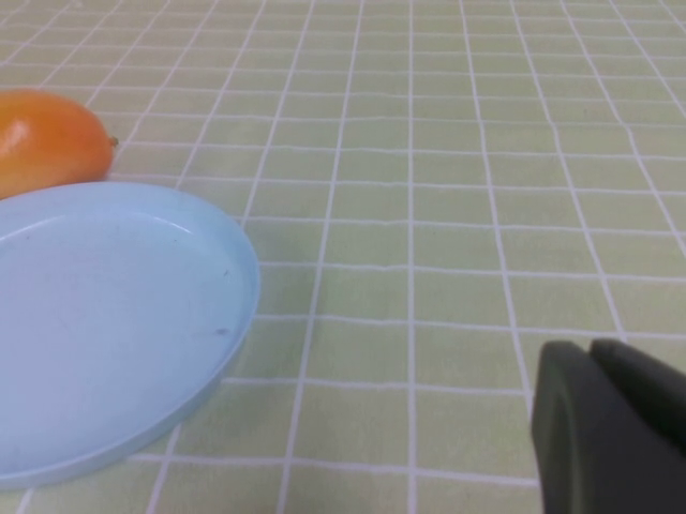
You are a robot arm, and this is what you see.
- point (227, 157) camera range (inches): 17
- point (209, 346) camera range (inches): 12
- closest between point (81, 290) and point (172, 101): point (81, 290)
